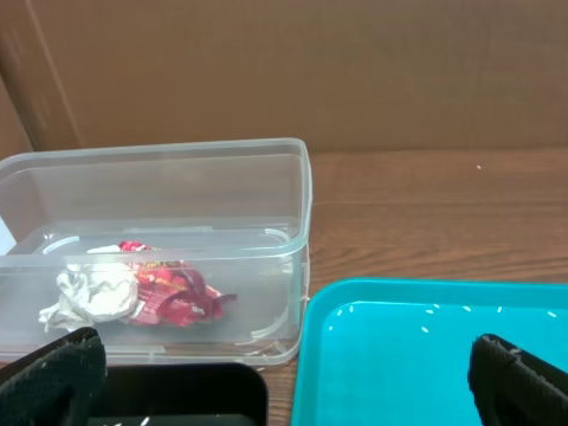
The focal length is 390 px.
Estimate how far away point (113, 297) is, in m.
0.284
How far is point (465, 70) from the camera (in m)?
0.538
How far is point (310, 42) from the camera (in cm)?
54.2
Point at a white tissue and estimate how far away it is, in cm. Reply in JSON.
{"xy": [96, 296], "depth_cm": 29.0}
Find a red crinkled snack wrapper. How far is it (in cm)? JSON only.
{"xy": [178, 301], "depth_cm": 27.0}
